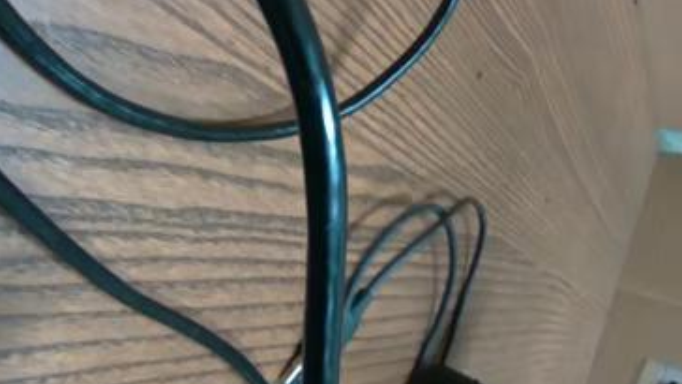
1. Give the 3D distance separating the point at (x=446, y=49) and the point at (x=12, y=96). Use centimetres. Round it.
19 cm
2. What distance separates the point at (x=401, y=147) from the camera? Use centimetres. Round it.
26 cm
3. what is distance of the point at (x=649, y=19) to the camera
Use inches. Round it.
23 in
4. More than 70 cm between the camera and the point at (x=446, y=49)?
No
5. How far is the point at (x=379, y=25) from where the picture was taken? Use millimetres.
226 mm
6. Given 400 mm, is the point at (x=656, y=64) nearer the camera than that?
No
